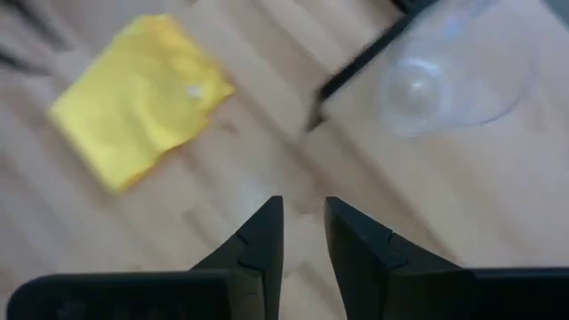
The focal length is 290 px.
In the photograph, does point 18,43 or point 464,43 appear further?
point 18,43

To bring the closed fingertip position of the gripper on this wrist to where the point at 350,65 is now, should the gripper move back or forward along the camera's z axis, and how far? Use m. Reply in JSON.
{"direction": "forward", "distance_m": 0.098}

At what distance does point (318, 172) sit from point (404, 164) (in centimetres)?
16.1

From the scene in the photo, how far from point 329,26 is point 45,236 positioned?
19.01 inches

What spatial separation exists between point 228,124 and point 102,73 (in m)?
0.180

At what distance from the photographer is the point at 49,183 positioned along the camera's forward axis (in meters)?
0.395

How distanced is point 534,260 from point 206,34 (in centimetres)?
43.1

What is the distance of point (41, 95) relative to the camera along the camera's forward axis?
40.0 cm

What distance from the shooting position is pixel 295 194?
0.386 m

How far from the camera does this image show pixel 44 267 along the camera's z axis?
390mm

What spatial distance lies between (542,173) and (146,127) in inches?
16.57

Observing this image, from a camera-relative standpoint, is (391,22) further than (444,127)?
Yes

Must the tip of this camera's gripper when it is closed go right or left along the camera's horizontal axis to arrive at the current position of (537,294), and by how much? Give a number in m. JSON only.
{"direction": "right", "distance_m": 0.021}

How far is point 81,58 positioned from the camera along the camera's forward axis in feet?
1.314

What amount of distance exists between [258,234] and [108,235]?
0.402 metres

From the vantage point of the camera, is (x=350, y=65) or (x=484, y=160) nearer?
(x=350, y=65)

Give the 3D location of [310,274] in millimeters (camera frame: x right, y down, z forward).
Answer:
(37, 153, 382)

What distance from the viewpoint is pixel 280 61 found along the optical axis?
39.3 centimetres

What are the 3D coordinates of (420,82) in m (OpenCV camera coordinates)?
(0.113, -0.063, 0.236)

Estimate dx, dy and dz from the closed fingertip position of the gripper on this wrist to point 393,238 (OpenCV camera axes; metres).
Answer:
(0.018, 0.002, -0.036)

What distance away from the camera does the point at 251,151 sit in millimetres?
390

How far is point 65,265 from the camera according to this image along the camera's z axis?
390 mm

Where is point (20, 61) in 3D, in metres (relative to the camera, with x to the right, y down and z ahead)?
(-0.368, -0.136, 0.402)

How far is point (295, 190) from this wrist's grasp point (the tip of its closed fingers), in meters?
0.278

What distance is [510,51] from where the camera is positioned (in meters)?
0.237

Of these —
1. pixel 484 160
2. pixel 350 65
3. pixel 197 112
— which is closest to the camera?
pixel 350 65

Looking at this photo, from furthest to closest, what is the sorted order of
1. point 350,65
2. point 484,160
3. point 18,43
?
point 18,43 → point 484,160 → point 350,65
